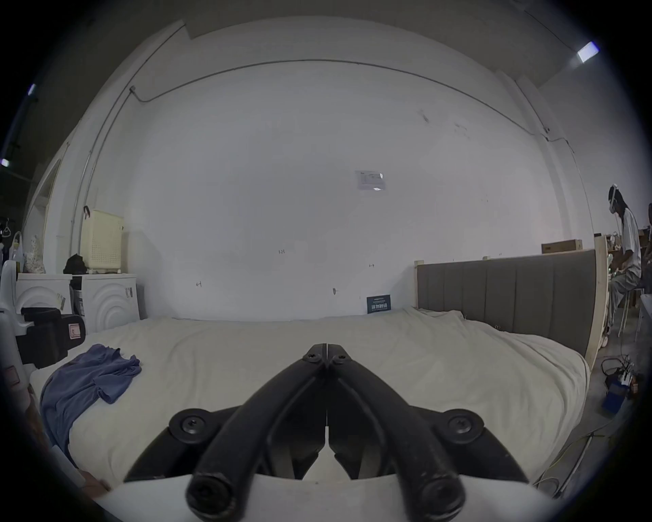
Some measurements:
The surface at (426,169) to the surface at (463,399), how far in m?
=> 1.67m.
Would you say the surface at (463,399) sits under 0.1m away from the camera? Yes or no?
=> No.
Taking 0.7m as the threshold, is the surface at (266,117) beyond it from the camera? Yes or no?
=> Yes.
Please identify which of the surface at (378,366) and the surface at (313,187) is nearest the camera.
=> The surface at (378,366).
